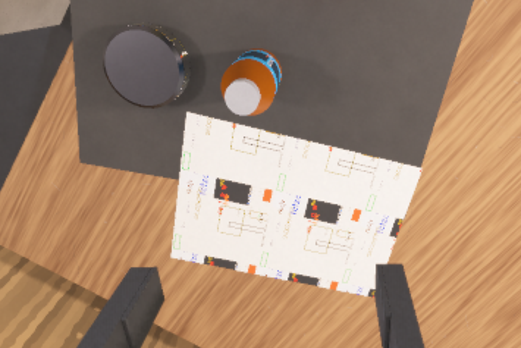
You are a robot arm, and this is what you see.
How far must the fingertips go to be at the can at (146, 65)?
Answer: 0.425 m
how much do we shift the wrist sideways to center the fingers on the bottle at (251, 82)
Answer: 0.049 m left
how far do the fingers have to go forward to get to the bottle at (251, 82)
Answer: 0.302 m
